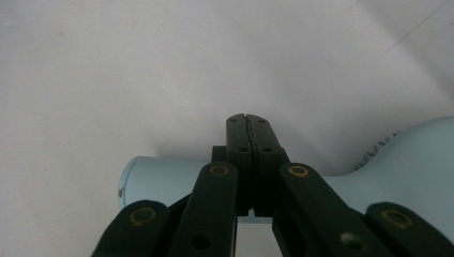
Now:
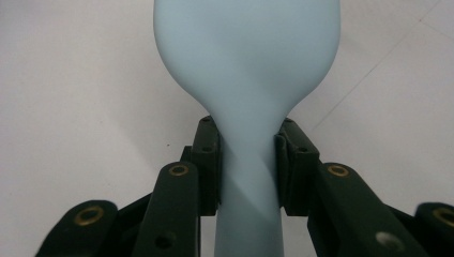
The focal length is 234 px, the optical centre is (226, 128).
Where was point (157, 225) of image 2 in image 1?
on the gripper
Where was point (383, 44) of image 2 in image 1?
out of view
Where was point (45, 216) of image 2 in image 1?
out of view
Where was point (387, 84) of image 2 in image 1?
out of view
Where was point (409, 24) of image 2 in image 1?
out of view
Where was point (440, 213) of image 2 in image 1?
on the gripper
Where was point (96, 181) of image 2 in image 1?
out of view
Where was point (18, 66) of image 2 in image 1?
[42, 157]
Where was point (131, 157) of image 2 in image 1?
out of view
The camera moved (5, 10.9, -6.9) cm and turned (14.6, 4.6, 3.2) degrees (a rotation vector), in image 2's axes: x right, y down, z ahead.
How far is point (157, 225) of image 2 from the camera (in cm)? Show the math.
Match in image 1: it moves with the camera, so can't triangulate
Depth ≈ 4.8 cm
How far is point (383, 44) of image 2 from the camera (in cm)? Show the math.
Match in image 1: out of view, so can't triangulate
Depth ≈ 18.2 cm
